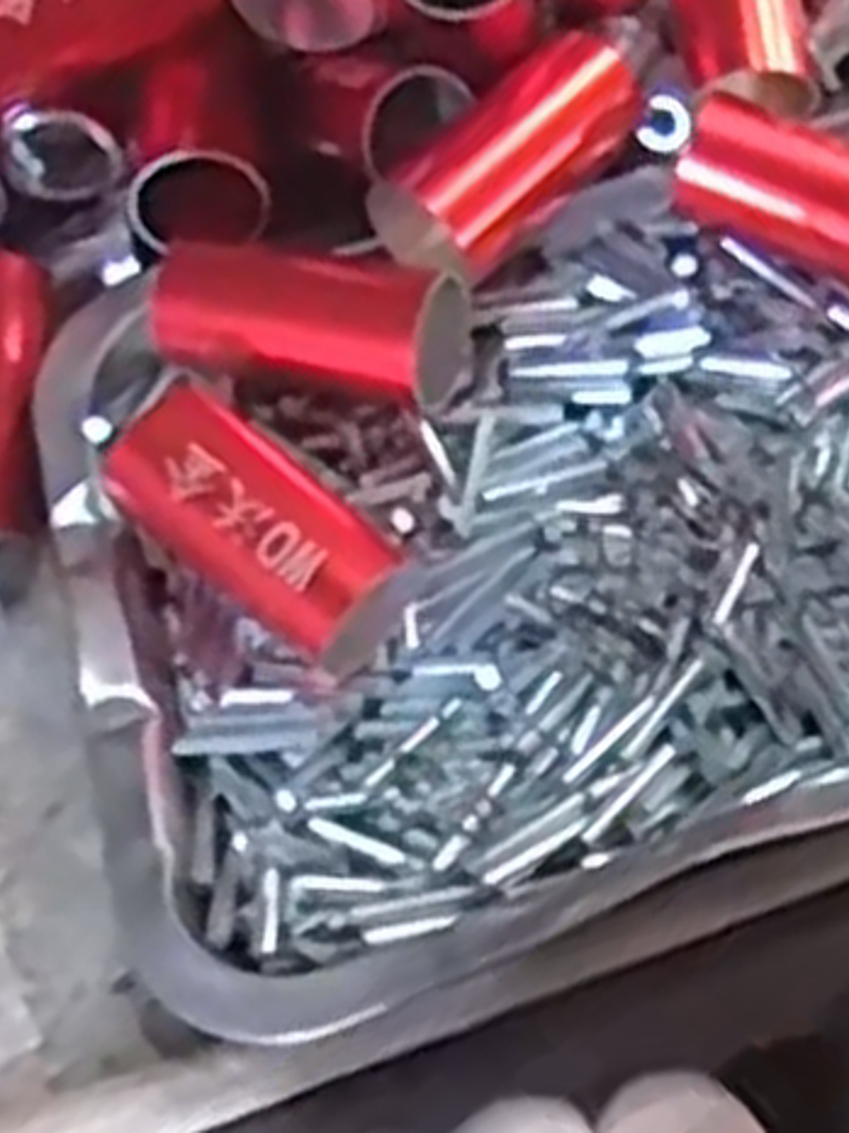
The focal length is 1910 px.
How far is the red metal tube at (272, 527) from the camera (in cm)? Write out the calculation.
Opposite edges: (128, 424), (392, 628)
Physical size ≈ 6.7 cm
Apparent size = √((392 - 128)² + (628 - 424)²) = 334 px
Depth = focal length · physical size / apparent size = 1910 · 6.7 / 334 = 38.3 cm
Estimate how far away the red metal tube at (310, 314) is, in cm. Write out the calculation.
Opposite edges: (153, 289), (472, 348)
Physical size ≈ 6.9 cm
Apparent size = √((472 - 153)² + (348 - 289)²) = 324 px
Depth = focal length · physical size / apparent size = 1910 · 6.9 / 324 = 40.7 cm
